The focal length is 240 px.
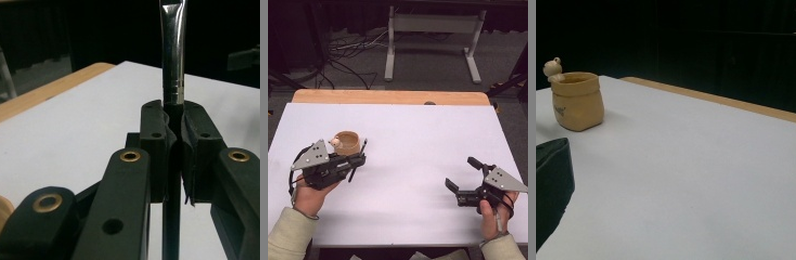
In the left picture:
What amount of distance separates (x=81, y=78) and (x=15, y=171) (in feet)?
1.137

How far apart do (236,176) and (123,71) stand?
0.587 meters

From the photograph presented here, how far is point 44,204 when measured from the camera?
0.060 metres

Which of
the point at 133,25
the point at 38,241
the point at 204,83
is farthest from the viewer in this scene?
the point at 133,25

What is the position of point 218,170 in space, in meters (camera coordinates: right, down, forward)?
(0.028, 0.013, 0.072)

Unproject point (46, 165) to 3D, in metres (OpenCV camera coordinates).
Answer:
(-0.112, 0.048, 0.331)

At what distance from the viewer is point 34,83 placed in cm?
211.7

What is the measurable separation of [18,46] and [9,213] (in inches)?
86.52

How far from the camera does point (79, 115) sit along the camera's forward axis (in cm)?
43.8

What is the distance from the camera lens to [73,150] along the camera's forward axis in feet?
1.166

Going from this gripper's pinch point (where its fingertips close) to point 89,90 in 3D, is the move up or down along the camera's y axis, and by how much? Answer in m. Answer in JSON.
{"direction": "up", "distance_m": 0.089}

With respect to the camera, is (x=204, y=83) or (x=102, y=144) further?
(x=204, y=83)

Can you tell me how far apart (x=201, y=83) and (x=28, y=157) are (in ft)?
1.355

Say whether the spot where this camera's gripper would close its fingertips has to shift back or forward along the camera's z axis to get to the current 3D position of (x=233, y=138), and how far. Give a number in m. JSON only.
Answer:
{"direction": "forward", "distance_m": 0.261}

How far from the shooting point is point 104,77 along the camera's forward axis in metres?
0.586

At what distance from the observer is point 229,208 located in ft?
0.222

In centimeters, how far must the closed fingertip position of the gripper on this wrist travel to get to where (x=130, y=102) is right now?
37.3

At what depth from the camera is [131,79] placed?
577 mm

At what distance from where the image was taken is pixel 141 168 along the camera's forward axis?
6.9 centimetres

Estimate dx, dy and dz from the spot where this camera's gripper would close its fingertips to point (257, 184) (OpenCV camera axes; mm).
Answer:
(12, 12, -52)

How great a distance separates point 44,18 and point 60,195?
245.6cm

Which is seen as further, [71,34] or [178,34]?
[71,34]

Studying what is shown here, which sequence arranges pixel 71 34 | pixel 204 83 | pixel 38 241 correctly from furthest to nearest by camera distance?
pixel 71 34 > pixel 204 83 > pixel 38 241

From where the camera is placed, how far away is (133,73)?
24.12 inches

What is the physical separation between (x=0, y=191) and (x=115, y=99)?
0.269 m

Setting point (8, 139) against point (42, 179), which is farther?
point (8, 139)

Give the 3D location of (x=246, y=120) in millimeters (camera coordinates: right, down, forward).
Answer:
(215, -17, 414)
